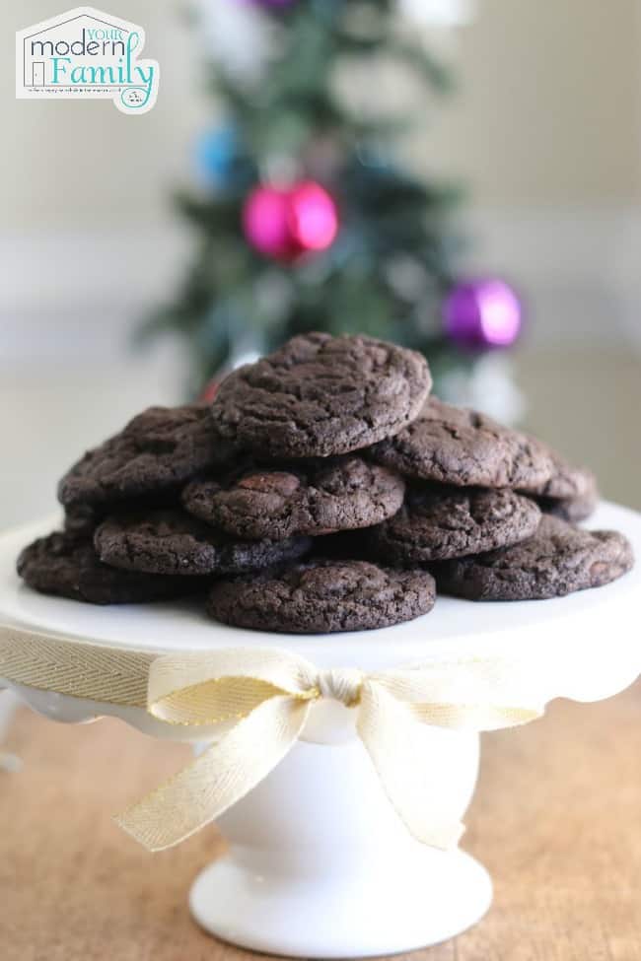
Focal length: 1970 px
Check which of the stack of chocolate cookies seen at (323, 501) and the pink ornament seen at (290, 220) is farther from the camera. The pink ornament
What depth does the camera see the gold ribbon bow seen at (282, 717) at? 61.1 centimeters
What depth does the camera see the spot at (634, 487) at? 136.4 centimeters
